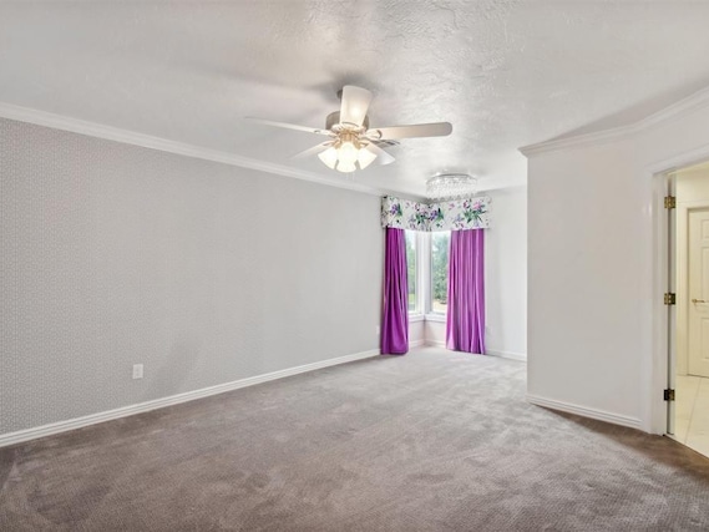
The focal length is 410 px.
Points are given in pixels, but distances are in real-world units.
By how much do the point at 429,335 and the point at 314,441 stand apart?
14.0 feet

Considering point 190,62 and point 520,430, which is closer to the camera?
point 190,62

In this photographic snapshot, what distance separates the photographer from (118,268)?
137 inches

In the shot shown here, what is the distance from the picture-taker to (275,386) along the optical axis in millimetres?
4372

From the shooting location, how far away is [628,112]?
3.04 meters

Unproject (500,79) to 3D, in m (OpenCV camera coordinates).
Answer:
(0.88, -1.13, 2.49)

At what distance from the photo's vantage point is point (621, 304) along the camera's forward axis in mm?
3410

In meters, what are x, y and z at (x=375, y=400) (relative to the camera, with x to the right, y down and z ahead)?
(0.20, 1.31, 3.98)

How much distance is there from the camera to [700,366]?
4.98m

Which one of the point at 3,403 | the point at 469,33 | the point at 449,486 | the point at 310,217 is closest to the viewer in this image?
the point at 469,33

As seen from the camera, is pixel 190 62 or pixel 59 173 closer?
pixel 190 62

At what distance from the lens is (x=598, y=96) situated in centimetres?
276

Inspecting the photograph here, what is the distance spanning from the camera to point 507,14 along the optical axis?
1860mm

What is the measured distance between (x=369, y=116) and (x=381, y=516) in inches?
103

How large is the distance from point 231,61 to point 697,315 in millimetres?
5791

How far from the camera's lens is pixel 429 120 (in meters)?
3.13

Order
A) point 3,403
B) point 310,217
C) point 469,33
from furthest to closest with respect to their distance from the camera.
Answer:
point 310,217
point 3,403
point 469,33

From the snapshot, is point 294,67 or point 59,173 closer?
point 294,67

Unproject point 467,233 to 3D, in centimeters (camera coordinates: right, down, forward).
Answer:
(176, -50, 638)

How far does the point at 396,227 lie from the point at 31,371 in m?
4.64

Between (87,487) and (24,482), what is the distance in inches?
16.6

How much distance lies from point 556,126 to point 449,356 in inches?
141

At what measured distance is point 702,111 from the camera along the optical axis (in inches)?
108
